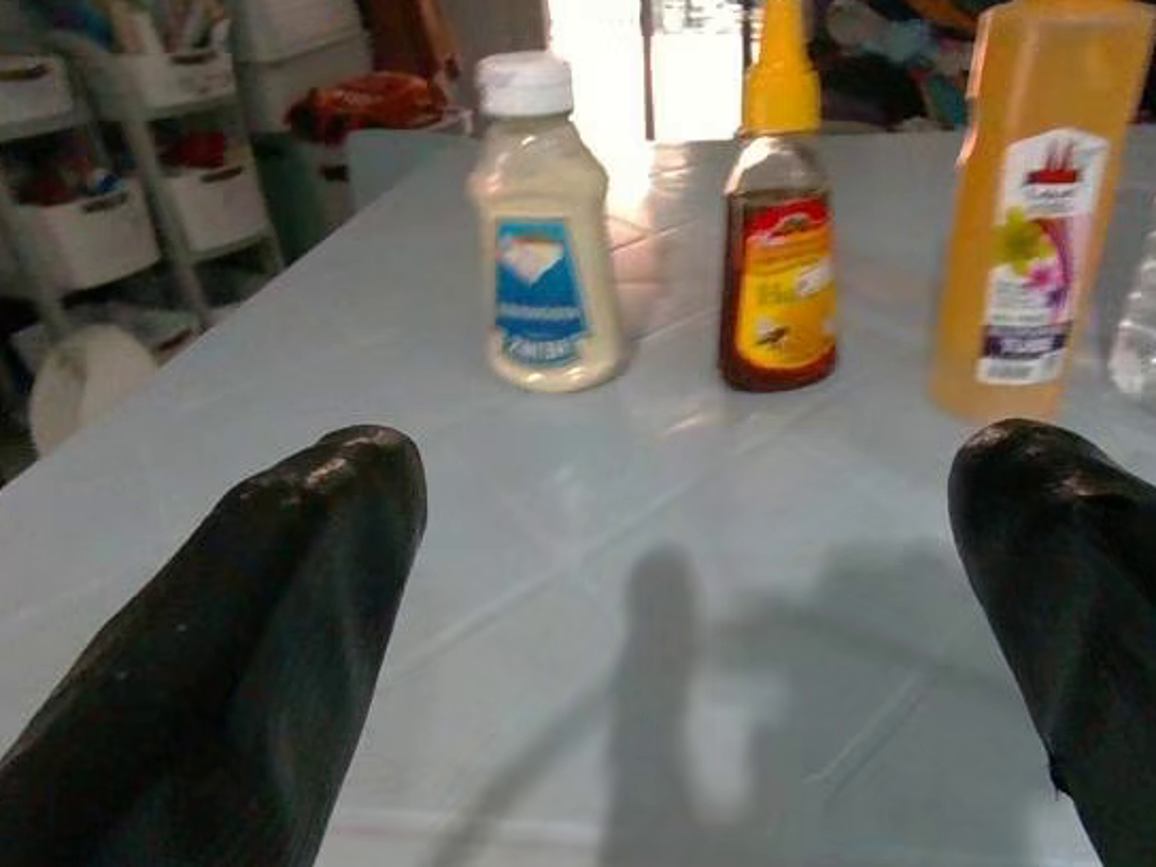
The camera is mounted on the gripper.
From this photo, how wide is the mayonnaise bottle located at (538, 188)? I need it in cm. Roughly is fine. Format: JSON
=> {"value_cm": 5}
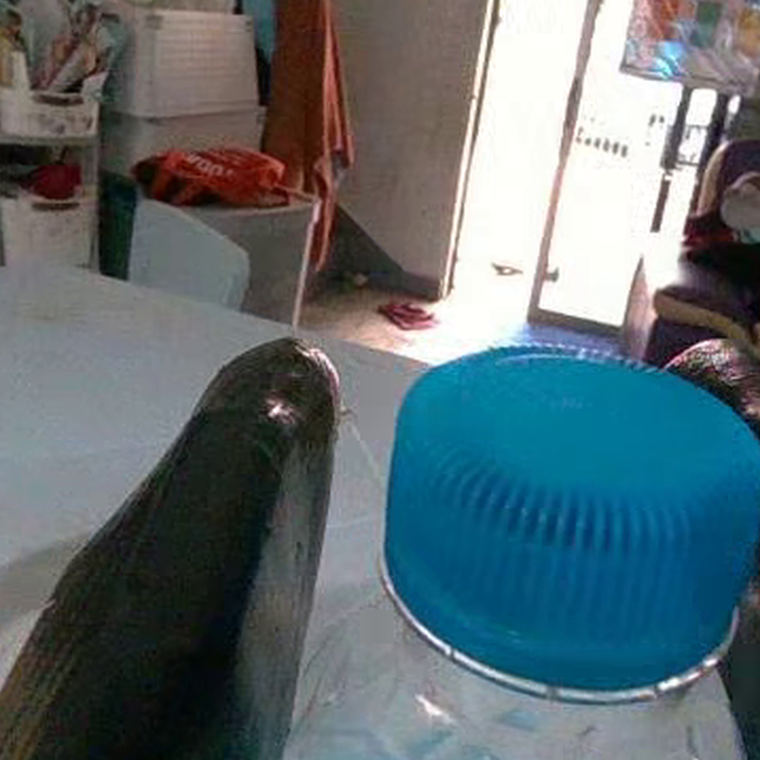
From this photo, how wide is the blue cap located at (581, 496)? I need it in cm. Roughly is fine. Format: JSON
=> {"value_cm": 3}
